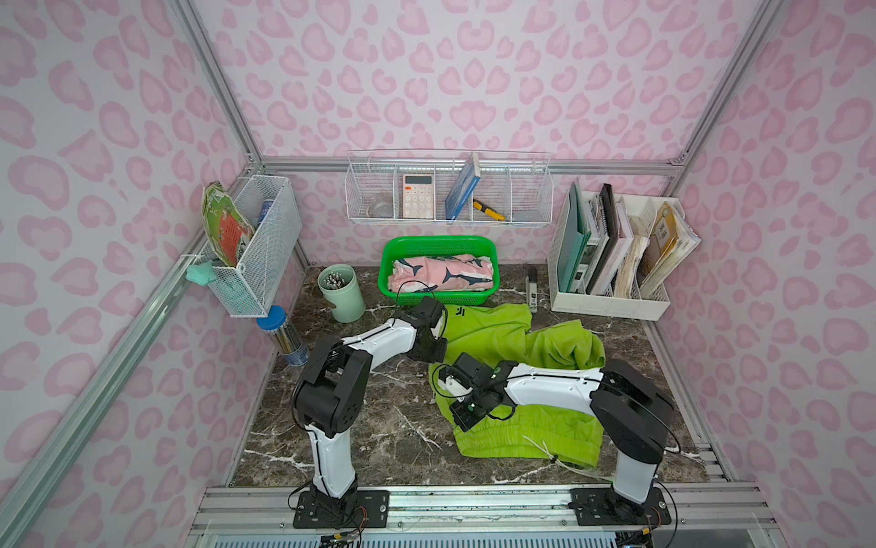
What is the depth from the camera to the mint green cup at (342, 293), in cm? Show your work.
True span ≈ 10.9 cm
Edges: (326, 299), (359, 287)
Span in the image = √((359 - 326)² + (299 - 287)²) = 35 px
Focal length ≈ 340 px
Depth = focal length · true span / span in the image = 340 · 10.9 / 35 = 105.9 cm
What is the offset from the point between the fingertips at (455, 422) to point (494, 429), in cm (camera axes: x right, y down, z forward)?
9.8, 1.0, -1.7
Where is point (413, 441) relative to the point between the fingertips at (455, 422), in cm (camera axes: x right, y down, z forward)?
-10.3, 4.0, -1.7
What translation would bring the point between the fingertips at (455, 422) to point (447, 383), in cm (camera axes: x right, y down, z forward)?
-1.9, -11.0, -3.9
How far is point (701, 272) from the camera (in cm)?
95.1
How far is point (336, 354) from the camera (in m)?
0.561
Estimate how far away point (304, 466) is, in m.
0.811
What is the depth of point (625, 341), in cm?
102.4
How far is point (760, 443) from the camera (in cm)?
77.2
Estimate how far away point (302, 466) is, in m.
0.813
